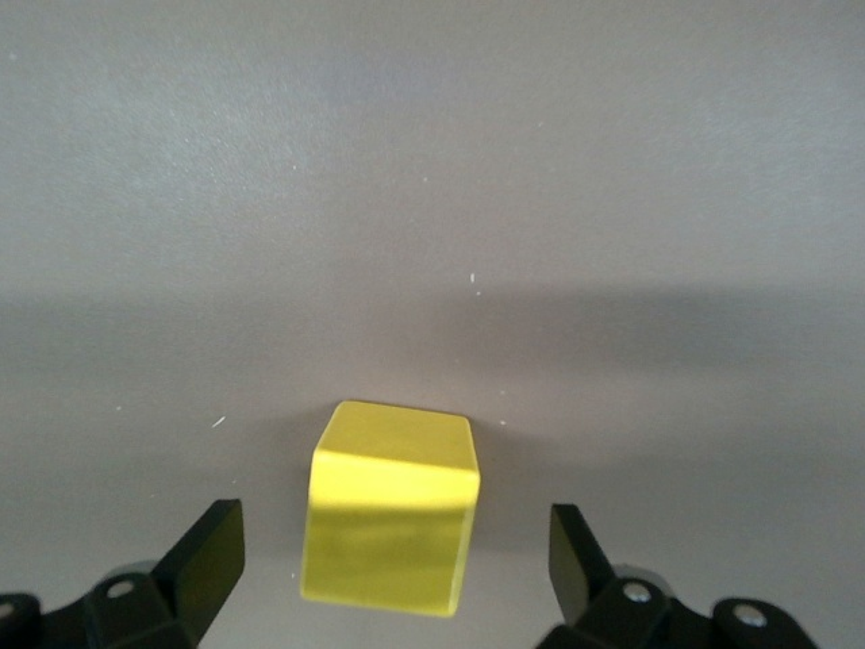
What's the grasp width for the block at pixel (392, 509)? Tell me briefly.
5.1cm wide.
